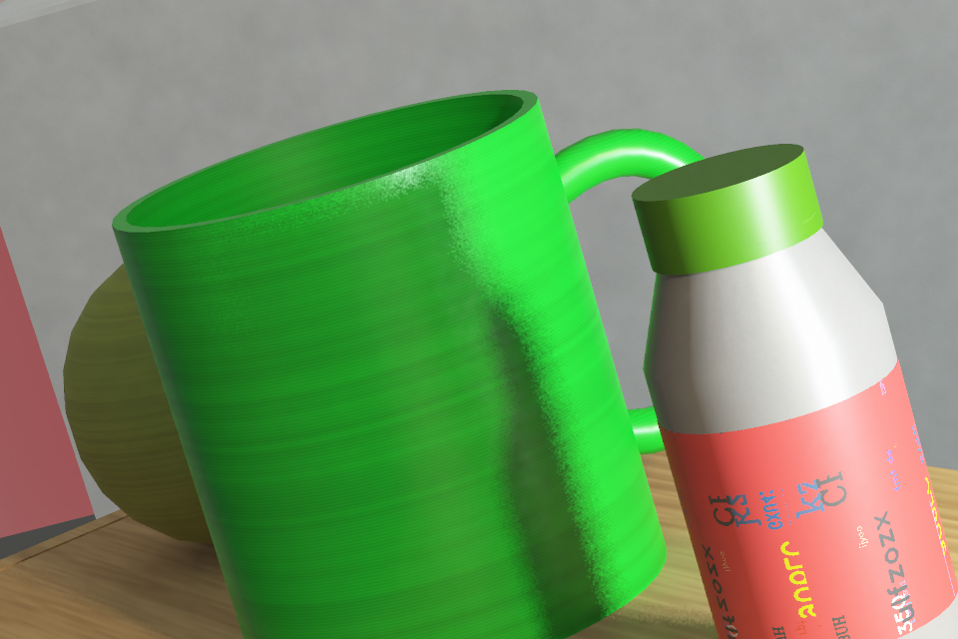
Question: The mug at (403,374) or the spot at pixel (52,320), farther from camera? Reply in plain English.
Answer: It's the spot at pixel (52,320).

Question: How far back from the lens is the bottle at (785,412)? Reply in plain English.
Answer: Roughly 20.0 in.

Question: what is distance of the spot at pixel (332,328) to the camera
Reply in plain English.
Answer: The camera is 23.4 in from the spot at pixel (332,328).

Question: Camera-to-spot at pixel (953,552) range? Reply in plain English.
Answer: Around 23.5 in.

